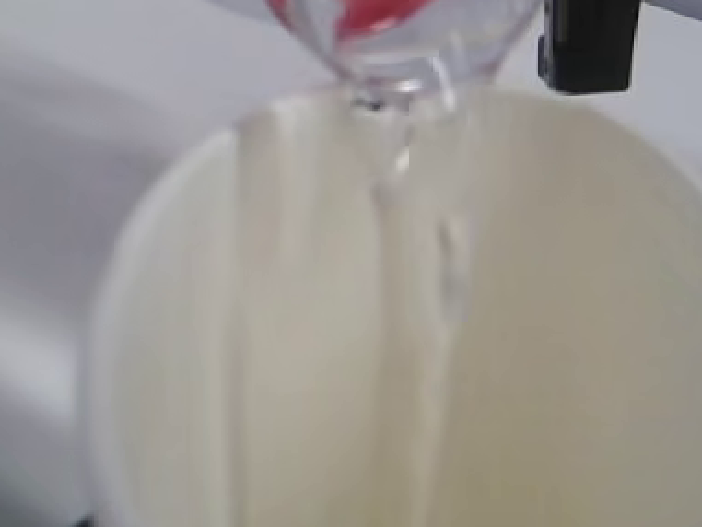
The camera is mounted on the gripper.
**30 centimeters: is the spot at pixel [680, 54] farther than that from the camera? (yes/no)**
yes

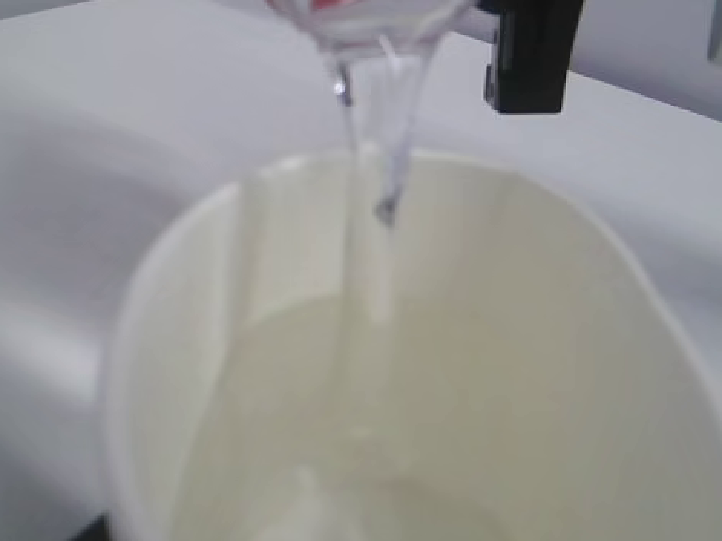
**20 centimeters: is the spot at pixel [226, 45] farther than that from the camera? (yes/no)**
yes

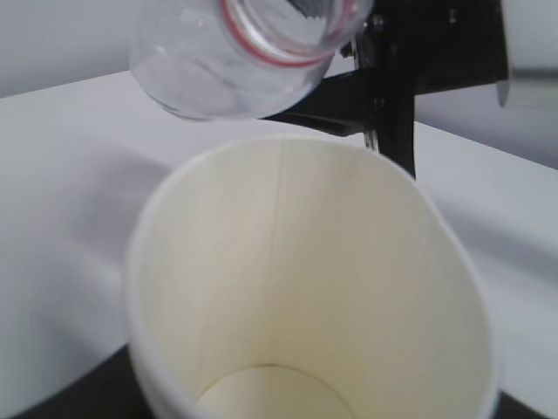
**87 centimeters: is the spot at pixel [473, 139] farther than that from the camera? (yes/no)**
no

